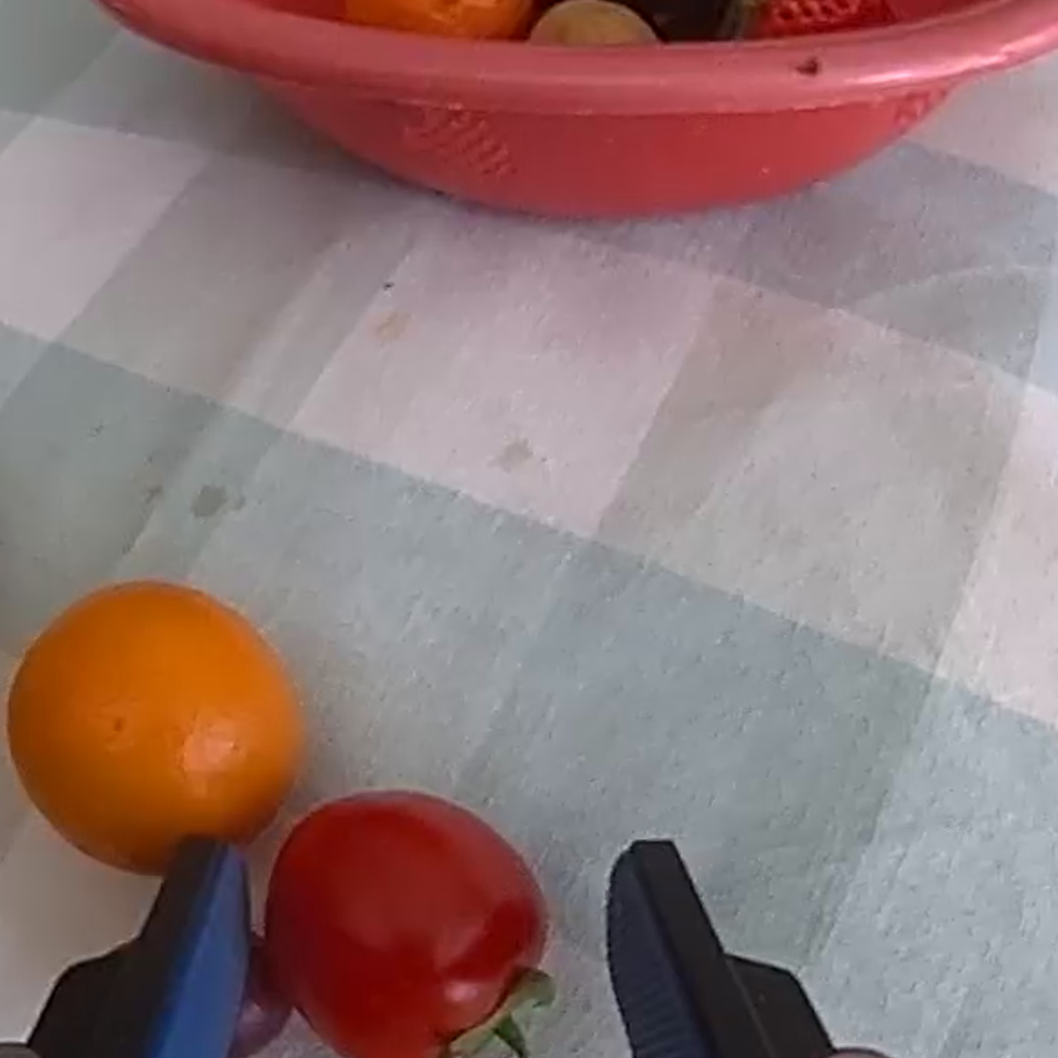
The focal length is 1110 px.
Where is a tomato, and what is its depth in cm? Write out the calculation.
Position in the image: (403, 928)
Edge pixels: (263, 907), (541, 963)
Size in the image = sqrt((541 - 263)^2 + (963 - 907)^2) = 284 px
Real size ≈ 3.2 cm
Distance = focal length * real size / size in the image = 1110 * 3.2 / 284 = 12.5 cm
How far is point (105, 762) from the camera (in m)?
0.123
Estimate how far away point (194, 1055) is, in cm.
9.3
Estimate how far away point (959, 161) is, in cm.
18.2
